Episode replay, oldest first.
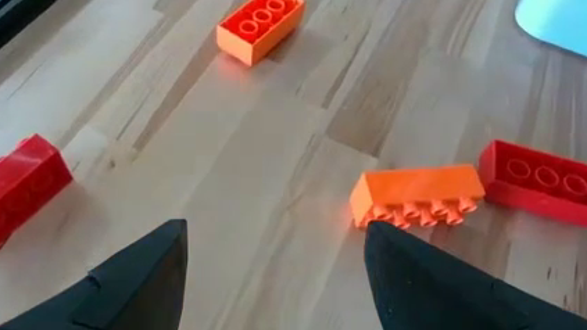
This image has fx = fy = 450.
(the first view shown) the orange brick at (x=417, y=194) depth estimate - 9.7 in
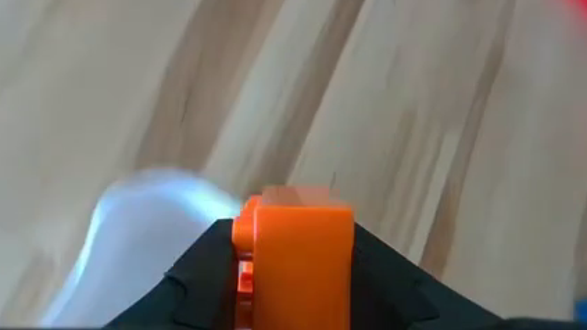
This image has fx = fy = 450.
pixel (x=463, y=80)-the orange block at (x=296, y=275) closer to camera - The orange block at (x=296, y=275)
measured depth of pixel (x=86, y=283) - 8.0 in
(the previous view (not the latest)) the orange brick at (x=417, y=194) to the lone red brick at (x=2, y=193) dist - 8.5 in
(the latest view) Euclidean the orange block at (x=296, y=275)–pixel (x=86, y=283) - 6.2 in
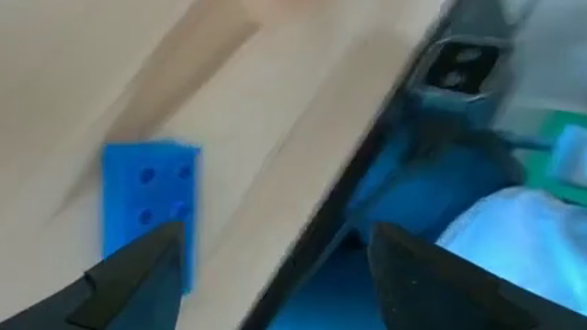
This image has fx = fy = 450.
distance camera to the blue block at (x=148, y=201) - 6.2 in
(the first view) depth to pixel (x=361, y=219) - 10.1 in
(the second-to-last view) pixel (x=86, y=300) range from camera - 7.9 in
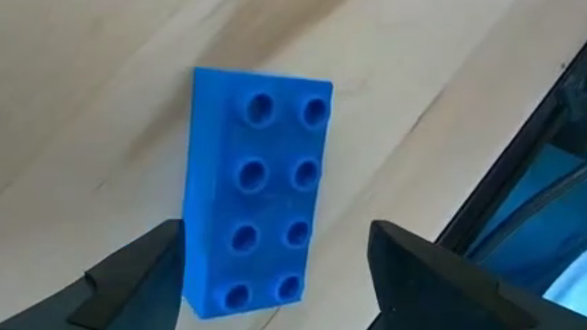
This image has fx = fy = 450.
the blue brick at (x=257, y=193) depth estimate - 4.3 in
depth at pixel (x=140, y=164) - 4.3 in
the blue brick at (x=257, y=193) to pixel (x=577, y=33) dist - 6.7 in
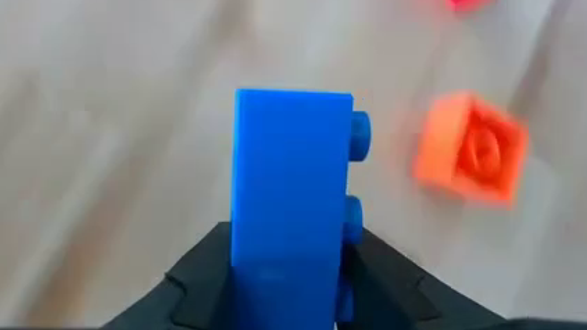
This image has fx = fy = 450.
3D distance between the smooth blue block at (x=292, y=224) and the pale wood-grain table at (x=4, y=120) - 3.9 in
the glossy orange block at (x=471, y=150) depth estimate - 6.6 in
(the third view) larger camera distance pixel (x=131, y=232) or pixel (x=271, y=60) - Pixel (x=271, y=60)
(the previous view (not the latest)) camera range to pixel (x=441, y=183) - 7.0 in
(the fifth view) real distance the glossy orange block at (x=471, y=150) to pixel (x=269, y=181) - 4.3 in
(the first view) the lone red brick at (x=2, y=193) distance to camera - 8.4 in
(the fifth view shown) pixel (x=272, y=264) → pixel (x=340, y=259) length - 0.5 in
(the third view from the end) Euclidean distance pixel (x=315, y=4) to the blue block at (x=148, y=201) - 4.9 in
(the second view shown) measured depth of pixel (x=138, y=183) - 8.5 in
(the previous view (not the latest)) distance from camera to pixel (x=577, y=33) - 7.9 in
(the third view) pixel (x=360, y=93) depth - 10.0 in
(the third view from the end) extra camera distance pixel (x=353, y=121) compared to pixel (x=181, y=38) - 3.3 in
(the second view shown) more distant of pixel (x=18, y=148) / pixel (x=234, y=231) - Pixel (x=18, y=148)
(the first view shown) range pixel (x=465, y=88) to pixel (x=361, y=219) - 5.8 in
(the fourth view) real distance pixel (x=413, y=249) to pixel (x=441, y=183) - 3.6 in
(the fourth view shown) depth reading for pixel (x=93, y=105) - 4.0 in
